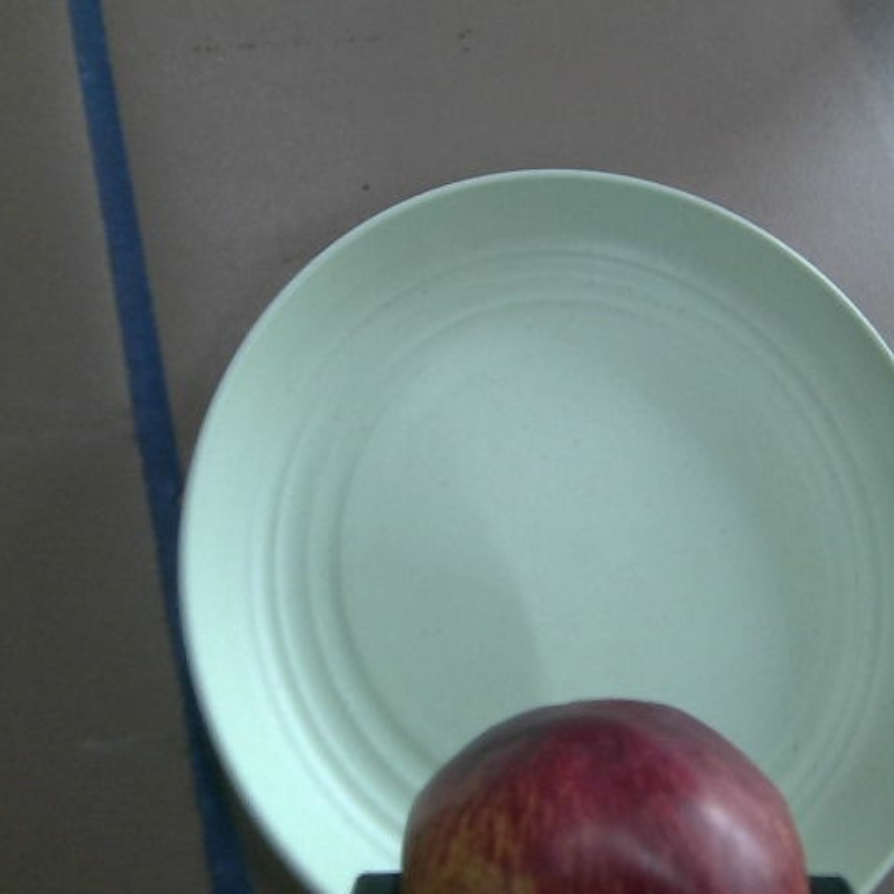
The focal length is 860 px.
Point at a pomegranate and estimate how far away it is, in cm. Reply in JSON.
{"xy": [606, 801], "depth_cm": 12.1}
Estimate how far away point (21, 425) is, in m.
0.24
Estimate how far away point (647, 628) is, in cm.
25.6
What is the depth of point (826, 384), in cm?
28.3
